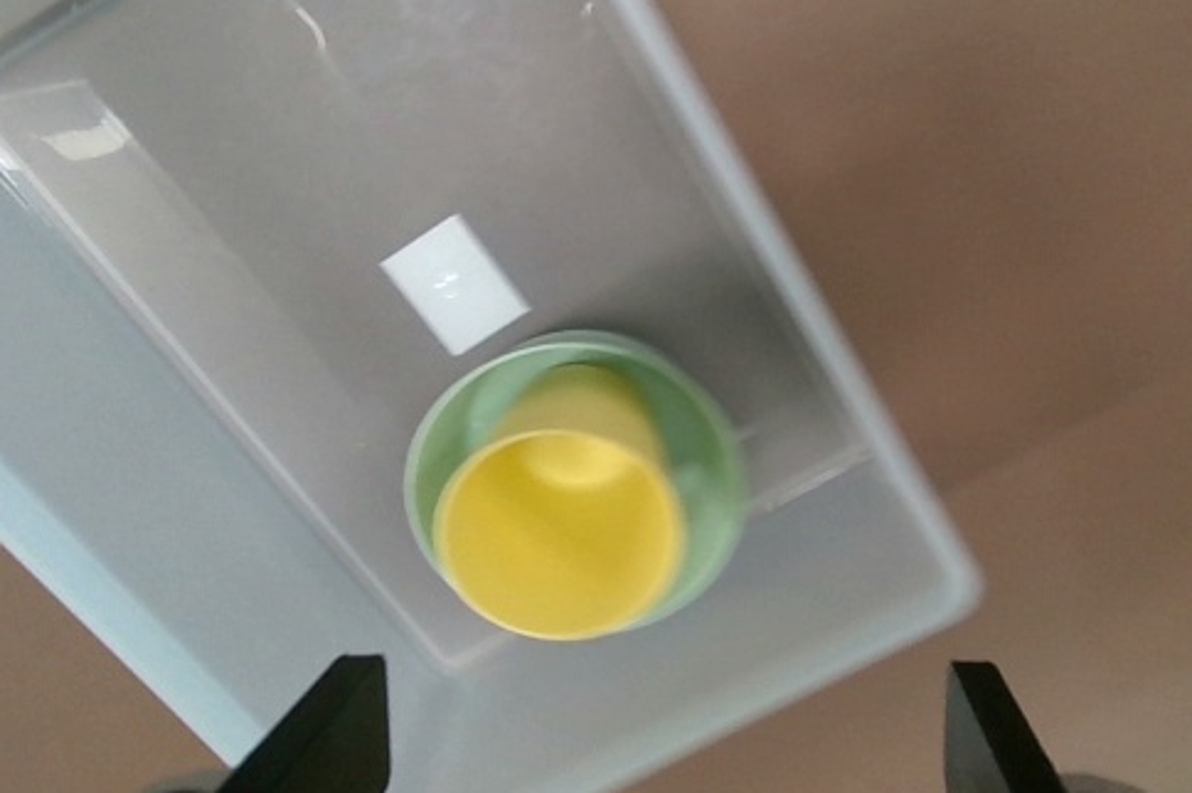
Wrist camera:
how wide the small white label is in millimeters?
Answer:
34
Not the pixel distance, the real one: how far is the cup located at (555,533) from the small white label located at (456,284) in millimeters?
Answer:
101
